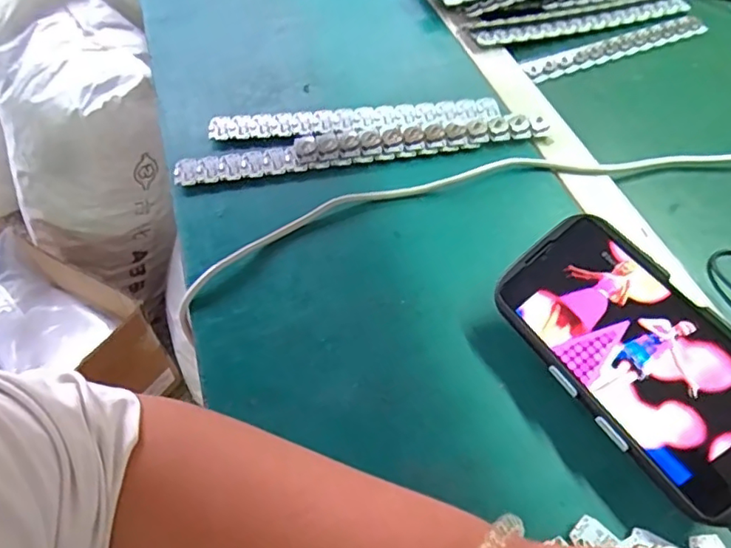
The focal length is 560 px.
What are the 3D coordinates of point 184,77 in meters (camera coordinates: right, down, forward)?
(-0.182, -0.198, 0.564)

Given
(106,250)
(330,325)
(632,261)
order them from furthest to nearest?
(106,250), (330,325), (632,261)

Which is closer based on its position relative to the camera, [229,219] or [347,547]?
[347,547]

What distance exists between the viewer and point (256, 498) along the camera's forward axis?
243 mm

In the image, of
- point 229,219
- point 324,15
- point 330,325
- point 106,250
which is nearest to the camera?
point 330,325

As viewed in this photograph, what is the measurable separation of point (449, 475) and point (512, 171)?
0.251m

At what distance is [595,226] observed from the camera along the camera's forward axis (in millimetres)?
344

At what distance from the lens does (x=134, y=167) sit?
3.058 ft

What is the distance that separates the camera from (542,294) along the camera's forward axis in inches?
13.67

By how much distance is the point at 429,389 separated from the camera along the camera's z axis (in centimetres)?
35.2

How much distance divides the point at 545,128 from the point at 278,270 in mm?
262

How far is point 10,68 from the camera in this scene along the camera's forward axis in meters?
0.927

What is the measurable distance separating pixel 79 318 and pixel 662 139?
93.7 cm

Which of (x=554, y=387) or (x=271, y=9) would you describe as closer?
(x=554, y=387)

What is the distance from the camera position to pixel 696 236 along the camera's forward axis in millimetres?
431

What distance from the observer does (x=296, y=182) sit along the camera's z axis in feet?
1.500

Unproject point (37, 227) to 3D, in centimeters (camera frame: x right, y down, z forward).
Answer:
(-62.0, -8.9, 105.7)

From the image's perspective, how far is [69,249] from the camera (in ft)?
3.488

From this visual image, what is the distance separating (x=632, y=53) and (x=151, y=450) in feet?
1.889

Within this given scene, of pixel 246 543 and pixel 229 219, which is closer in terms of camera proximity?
pixel 246 543

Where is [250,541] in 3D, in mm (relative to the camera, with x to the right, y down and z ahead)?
(-49, 114, 238)

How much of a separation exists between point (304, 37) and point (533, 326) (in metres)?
0.378

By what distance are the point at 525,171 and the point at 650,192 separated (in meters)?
0.102
